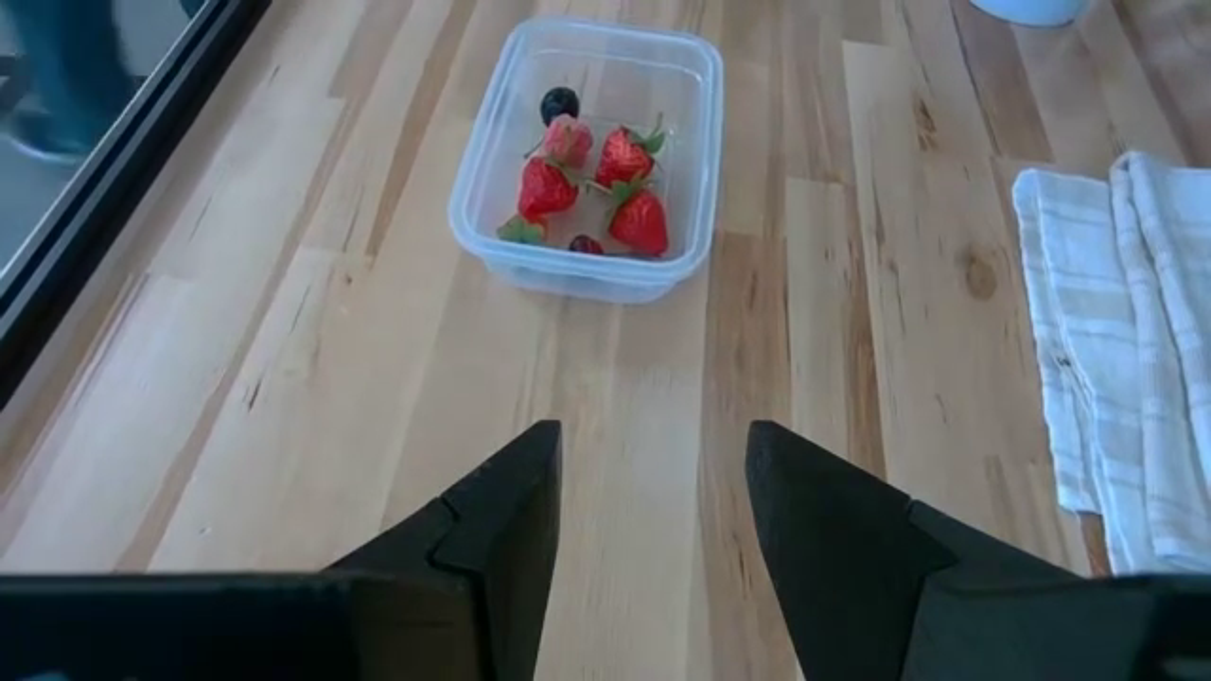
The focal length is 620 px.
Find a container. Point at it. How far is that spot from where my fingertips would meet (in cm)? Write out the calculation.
Where the fingertips would meet: pixel (666, 453), depth: about 11.0 cm
Container: pixel (646, 74), depth: about 39.3 cm
Forward = object depth - fingertip depth = 39.3 - 11.0 = 28.3 cm
Right of the fingertips: about 1.3 cm
Down from the fingertips: about -19.4 cm
Distance = sqrt(forward^2 + right^2 + down^2) = sqrt(28.3^2 + 1.3^2 + (-19.4)^2) = 34.3 cm
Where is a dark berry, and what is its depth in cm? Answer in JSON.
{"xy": [561, 103], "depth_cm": 35.8}
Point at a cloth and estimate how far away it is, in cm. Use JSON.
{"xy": [1117, 235], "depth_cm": 33.8}
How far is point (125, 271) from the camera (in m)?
0.307
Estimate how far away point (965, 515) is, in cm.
27.4
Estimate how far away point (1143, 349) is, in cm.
30.6
